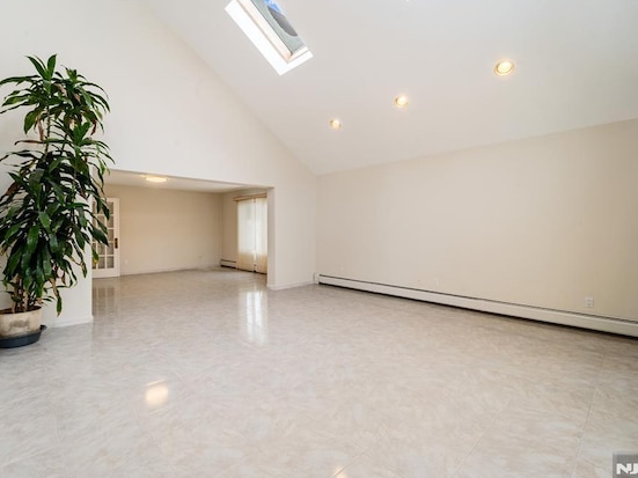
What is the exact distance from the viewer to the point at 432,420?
2048 millimetres

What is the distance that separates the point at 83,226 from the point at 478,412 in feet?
12.8

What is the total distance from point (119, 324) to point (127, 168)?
2.12 meters

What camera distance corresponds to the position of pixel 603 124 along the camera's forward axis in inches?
147

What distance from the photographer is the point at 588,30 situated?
2960 millimetres

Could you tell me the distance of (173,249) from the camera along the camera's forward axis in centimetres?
911

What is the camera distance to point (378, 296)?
588 centimetres

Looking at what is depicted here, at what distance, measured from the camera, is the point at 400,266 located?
5.72 meters

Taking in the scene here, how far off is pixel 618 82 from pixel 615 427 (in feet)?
10.9

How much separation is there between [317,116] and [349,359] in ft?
13.0

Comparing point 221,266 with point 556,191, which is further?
point 221,266

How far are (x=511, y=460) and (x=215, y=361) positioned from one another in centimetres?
233

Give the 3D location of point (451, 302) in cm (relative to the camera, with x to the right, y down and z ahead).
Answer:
(207, 100, 505)

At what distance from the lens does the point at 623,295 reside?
11.9 feet

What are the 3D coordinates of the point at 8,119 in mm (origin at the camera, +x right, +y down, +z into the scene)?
(-3481, -1338, 3564)

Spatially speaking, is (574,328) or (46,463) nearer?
(46,463)

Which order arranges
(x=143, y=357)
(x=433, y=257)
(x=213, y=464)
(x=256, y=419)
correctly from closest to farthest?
(x=213, y=464) < (x=256, y=419) < (x=143, y=357) < (x=433, y=257)

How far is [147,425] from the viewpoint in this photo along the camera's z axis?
198cm

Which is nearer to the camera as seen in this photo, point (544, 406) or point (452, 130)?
point (544, 406)

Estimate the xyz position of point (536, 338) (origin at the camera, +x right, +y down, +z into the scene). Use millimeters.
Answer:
(2458, 1125, 3640)

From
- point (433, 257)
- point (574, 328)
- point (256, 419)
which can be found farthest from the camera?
point (433, 257)

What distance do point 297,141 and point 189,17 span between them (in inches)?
99.9

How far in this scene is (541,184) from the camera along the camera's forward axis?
418 cm
